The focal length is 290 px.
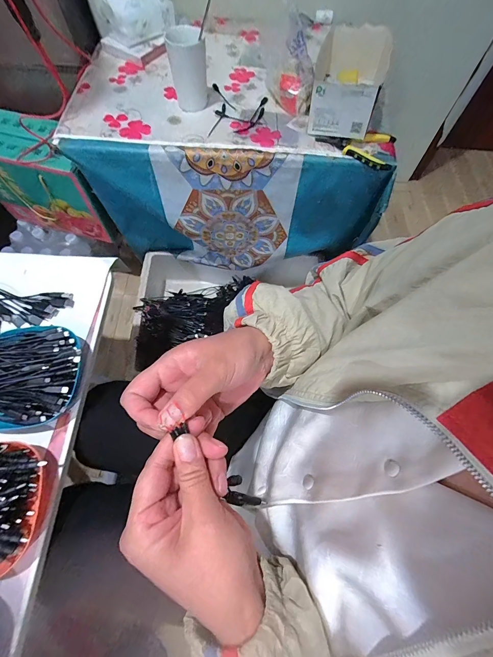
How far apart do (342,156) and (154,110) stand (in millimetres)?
429

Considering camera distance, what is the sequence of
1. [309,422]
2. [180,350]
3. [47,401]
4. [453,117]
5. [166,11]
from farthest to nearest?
1. [453,117]
2. [166,11]
3. [47,401]
4. [309,422]
5. [180,350]

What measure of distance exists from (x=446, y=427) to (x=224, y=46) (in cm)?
100.3

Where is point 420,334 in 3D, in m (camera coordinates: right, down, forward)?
(0.129, 0.005, 0.216)

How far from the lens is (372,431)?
0.757 ft

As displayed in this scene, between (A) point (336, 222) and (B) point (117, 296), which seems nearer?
(A) point (336, 222)

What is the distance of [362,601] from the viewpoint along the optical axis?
194 mm

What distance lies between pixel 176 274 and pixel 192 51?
0.622 m

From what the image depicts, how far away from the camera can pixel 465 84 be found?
1054 millimetres

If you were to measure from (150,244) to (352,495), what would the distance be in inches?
34.01

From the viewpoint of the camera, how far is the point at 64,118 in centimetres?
62.2

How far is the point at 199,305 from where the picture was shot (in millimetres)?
864

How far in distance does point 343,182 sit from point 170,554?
71.9cm

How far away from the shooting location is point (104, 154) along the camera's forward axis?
0.609 metres

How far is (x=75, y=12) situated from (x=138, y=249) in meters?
0.539

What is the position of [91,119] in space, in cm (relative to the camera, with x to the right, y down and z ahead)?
(-33.1, -44.7, 62.3)

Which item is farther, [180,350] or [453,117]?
[453,117]

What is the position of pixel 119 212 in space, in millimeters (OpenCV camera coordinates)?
(-337, -307, 773)

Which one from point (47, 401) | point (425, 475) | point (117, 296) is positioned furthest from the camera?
point (117, 296)

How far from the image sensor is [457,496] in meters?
0.182

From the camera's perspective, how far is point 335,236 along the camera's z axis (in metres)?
0.801

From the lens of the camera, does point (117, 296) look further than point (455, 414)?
Yes

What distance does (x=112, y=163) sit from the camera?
2.056 ft
